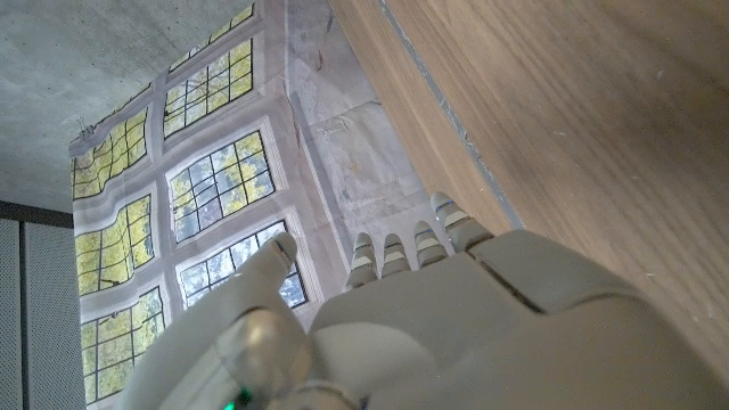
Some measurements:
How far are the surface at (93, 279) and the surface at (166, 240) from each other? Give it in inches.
approximately 9.6 inches

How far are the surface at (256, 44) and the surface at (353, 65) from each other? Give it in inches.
approximately 12.4 inches

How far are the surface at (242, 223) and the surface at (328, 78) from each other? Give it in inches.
approximately 14.9 inches

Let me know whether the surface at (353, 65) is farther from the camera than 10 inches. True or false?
true

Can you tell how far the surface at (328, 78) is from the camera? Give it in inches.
approximately 23.9 inches

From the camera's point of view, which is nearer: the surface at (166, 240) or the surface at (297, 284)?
the surface at (297, 284)

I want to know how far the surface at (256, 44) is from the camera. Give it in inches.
approximately 28.0 inches

